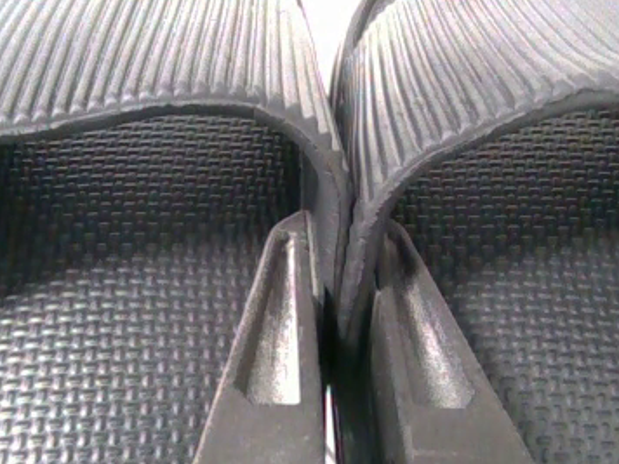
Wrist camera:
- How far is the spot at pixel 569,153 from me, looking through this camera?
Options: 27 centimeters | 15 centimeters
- 15 centimeters
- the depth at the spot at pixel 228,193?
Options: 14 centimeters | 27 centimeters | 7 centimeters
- 14 centimeters
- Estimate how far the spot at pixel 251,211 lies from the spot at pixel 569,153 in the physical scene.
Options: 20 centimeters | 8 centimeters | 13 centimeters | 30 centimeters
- 8 centimeters
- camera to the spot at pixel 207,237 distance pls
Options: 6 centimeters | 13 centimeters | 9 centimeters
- 13 centimeters
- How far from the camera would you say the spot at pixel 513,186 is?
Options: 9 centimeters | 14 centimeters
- 14 centimeters
